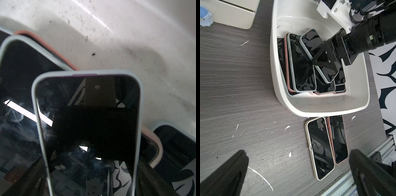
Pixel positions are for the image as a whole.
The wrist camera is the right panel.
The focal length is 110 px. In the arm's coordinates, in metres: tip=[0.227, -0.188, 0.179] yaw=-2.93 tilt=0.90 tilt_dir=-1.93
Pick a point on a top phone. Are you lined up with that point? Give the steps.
Top phone: pixel (313, 42)
Where the gripper would land if lowered vertically: (251, 138)
Gap right in the image ≈ 0.129 m
Gap up in the image ≈ 0.235 m
Image right, in the arm's axes = (cos(yaw), sin(yaw)) = (cos(-2.93), sin(-2.93)) = (-0.978, -0.210)
Image up, in the arm's axes = (-sin(yaw), cos(yaw)) = (0.210, -0.978)
Move = gap right * image right + gap up * image up = 0.129 * (-0.978, -0.210) + 0.235 * (0.210, -0.978) = (-0.077, -0.257) m
Target = tip + move = (0.227, -0.188) + (-0.077, -0.257) = (0.150, -0.445) m
Distance to move = sqrt((-0.077)^2 + (-0.257)^2) = 0.268 m
Lined up (within 0.02 m)? 0.268 >= 0.02, so no
